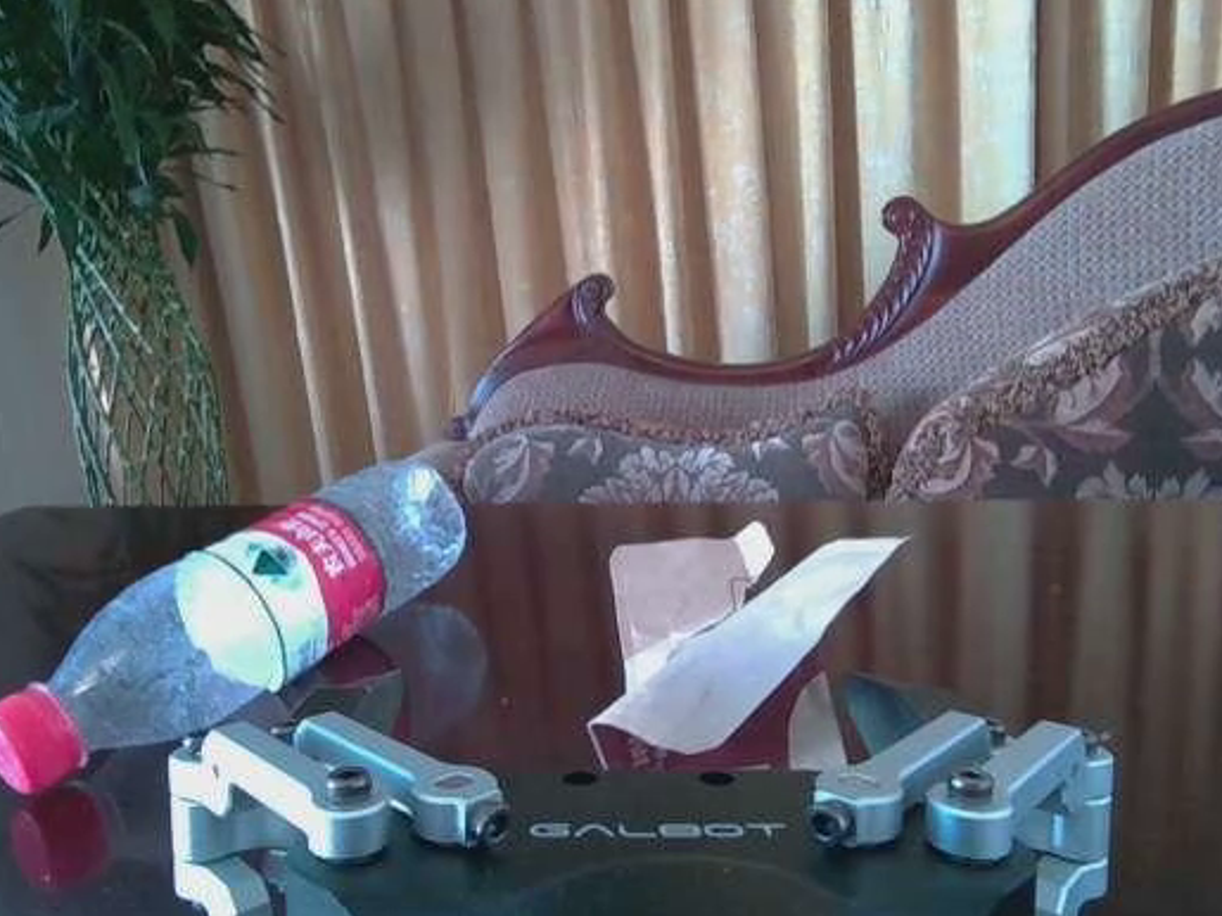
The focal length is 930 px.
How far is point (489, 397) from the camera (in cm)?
184.9
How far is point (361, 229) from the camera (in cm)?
245.8
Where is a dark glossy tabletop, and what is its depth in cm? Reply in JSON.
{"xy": [1161, 613], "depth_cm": 34.5}
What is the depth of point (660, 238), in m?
2.216
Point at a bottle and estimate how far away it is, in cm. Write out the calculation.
Location: (226, 622)
Edge pixels: (186, 555), (258, 699)
Span in pixels = √((258 - 186)² + (699 - 555)²) = 161 px
Real span ≈ 6.1 cm
Depth = focal length · real span / span in pixels = 930 · 6.1 / 161 = 35.2 cm
